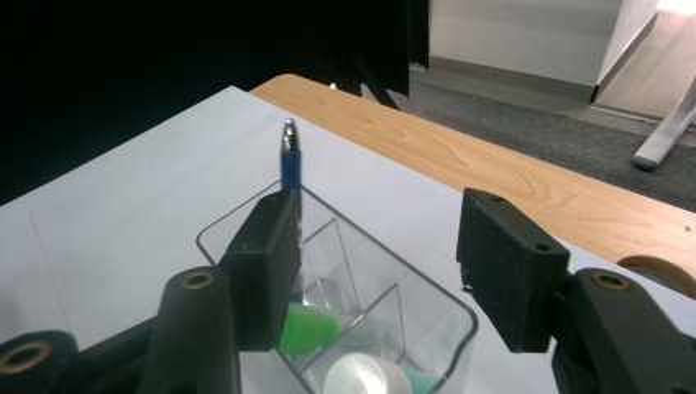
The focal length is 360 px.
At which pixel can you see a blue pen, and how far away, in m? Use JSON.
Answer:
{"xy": [289, 168], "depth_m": 0.195}

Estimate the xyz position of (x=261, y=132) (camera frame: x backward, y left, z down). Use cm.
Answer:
(-43.7, 10.5, -7.9)

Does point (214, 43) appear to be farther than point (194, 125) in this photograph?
Yes

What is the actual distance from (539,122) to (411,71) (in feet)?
2.41

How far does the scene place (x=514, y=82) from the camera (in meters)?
1.55

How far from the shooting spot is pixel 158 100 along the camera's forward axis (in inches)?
38.69

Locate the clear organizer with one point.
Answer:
[411,296]

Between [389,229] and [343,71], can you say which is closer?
[389,229]

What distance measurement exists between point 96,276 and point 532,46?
1.62 metres

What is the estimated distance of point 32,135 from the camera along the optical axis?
79.0 cm

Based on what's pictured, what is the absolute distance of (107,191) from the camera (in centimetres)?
40.2

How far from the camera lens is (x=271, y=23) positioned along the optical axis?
121.0cm

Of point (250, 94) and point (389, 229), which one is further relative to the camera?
point (250, 94)

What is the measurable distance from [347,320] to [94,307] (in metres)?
0.24

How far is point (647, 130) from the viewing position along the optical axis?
4.051 ft

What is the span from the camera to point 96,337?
267mm

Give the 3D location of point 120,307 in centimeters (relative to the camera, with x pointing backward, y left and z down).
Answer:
(-28.2, 18.1, 8.9)

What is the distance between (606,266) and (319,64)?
138.0cm

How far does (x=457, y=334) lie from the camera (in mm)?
138
